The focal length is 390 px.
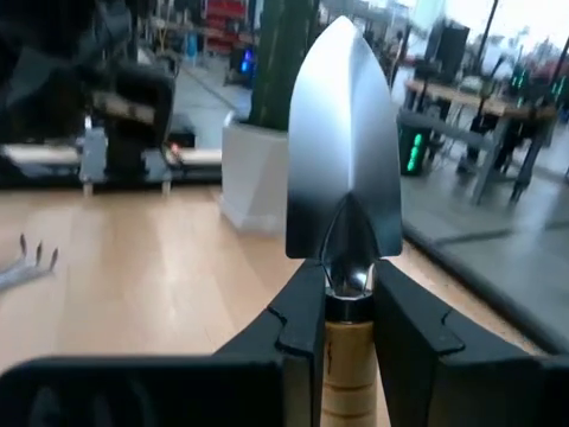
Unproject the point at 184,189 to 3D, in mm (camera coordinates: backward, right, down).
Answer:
(-627, -158, -39)

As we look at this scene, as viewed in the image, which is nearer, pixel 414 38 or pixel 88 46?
pixel 88 46

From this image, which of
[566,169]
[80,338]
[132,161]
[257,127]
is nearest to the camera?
[80,338]

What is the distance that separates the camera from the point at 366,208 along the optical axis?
103mm

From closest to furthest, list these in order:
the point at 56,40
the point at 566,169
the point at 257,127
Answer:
the point at 56,40, the point at 257,127, the point at 566,169

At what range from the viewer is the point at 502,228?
2.820 metres

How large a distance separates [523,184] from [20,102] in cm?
399.9

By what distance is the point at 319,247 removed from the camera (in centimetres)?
10.3

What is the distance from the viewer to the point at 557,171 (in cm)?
408.6

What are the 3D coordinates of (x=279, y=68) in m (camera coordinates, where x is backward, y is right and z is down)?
(-0.463, -0.006, -0.175)

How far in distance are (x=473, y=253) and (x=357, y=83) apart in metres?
2.582

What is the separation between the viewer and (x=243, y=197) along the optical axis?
513mm

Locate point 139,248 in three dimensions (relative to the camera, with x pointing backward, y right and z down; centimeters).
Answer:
(-45.9, -16.8, 4.1)

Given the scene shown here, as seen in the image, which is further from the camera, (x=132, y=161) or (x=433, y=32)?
(x=433, y=32)

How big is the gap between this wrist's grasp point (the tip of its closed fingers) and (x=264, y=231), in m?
0.420

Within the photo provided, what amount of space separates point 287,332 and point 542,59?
14.503 feet

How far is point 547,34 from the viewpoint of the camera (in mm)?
3389

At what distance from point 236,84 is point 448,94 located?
303.8 cm

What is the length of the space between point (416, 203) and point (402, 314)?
315.9 cm

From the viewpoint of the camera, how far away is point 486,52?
3.497 metres

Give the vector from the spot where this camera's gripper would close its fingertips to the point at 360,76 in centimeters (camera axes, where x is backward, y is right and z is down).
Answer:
(-0.6, 0.5, -6.0)

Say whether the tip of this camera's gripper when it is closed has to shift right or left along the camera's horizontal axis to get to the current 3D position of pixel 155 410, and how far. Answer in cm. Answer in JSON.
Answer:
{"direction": "left", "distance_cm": 3.1}

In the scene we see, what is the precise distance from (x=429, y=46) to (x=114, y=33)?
3.773 metres

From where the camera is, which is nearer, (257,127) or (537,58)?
(257,127)

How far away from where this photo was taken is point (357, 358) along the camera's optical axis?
94mm

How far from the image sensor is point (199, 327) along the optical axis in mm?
355

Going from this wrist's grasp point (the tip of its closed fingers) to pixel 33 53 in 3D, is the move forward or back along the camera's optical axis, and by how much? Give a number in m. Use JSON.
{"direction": "forward", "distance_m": 0.142}
